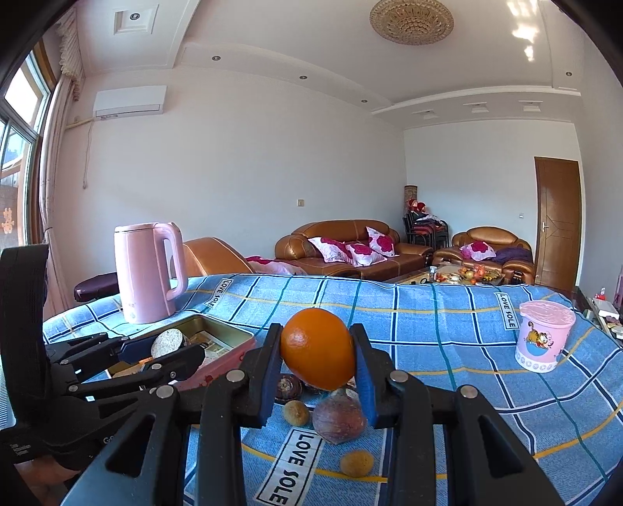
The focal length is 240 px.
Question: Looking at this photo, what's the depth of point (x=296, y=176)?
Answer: It's roughly 2.81 m from the lens.

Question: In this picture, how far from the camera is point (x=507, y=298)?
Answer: Somewhere near 0.36 m.

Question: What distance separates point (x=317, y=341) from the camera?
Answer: I'd estimate 0.10 m.

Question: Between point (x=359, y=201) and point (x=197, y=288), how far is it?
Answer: roughly 3.30 m

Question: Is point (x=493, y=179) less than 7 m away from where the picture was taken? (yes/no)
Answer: yes

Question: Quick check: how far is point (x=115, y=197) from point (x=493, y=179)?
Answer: My estimate is 5.10 m.

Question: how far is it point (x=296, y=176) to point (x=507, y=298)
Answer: Approximately 2.79 m.

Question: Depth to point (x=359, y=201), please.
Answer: Close to 3.51 m.

